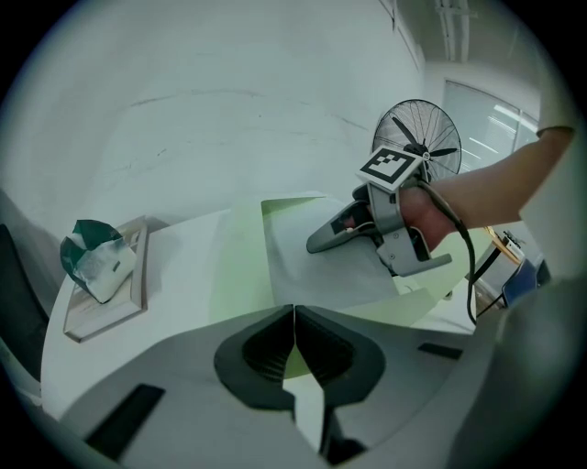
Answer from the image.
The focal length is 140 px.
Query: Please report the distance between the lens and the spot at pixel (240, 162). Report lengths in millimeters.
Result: Estimated at 376 millimeters.
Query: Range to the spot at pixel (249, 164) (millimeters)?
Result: Close to 395 millimeters.
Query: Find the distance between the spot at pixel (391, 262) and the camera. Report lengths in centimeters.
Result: That's 13.0 centimeters.
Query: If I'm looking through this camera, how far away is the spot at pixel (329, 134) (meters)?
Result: The camera is 0.515 meters from the spot at pixel (329, 134).
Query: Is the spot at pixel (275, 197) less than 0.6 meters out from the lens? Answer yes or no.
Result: yes
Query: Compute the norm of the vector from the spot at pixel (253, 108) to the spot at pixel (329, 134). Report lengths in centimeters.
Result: ~35.2 centimeters
